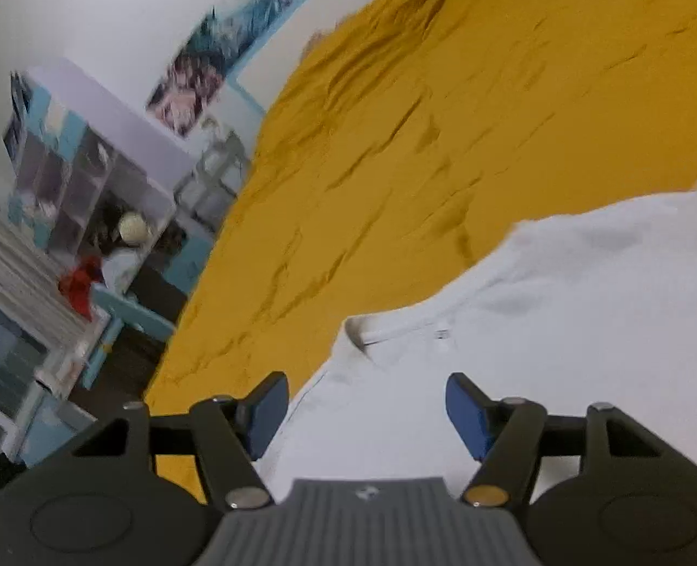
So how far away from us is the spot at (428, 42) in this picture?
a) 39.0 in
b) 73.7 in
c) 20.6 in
a)
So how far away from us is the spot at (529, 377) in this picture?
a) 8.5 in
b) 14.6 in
a)
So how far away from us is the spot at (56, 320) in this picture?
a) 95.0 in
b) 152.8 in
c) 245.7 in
a)
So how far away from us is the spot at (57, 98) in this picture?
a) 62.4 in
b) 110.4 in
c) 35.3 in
a)
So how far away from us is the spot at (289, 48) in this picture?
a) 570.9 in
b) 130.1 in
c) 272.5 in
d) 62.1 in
d)
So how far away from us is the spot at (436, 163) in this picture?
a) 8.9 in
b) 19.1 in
b)
